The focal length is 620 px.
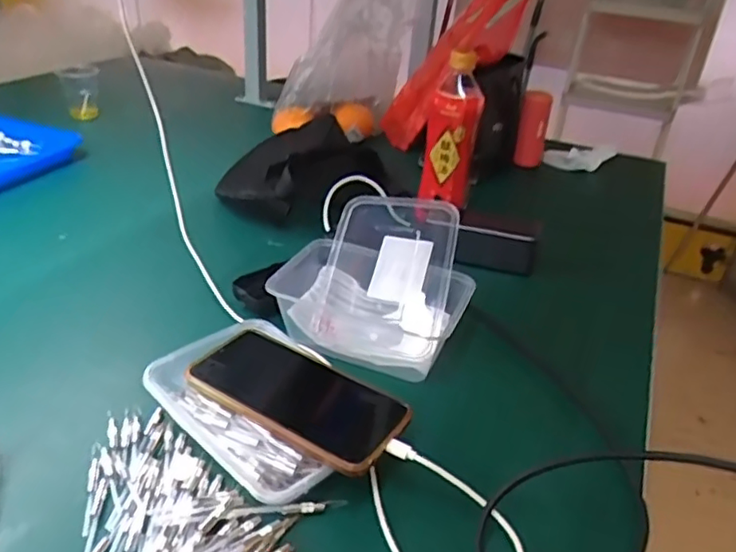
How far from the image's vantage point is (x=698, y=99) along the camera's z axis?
2051 mm

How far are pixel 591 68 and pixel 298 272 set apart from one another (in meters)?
2.263

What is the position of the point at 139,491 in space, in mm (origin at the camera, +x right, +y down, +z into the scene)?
(-153, 144, 415)

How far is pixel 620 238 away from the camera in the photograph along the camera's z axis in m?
0.819

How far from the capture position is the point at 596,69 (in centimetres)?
250.7

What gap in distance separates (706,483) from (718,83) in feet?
4.035

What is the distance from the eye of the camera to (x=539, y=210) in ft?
3.642

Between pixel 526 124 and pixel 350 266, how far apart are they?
1.971 ft

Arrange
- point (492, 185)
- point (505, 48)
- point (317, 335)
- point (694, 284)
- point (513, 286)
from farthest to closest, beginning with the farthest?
1. point (694, 284)
2. point (505, 48)
3. point (492, 185)
4. point (513, 286)
5. point (317, 335)

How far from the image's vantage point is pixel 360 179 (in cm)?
77.3

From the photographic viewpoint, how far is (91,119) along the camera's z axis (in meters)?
1.178

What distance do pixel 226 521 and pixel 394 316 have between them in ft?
0.814

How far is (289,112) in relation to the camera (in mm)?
1054

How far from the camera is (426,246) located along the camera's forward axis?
61.0 centimetres

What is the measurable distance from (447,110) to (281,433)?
19.48 inches

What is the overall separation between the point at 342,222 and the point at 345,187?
0.147m

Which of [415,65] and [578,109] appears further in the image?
[578,109]

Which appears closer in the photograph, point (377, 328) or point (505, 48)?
point (377, 328)

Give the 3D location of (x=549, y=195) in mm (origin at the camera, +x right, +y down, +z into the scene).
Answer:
(325, -145, 1100)

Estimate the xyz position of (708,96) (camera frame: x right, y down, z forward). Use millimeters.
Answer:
(1126, -592, 2029)

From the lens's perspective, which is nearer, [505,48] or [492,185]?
[492,185]

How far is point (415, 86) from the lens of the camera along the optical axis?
1149 mm

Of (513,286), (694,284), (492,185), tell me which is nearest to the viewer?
(513,286)
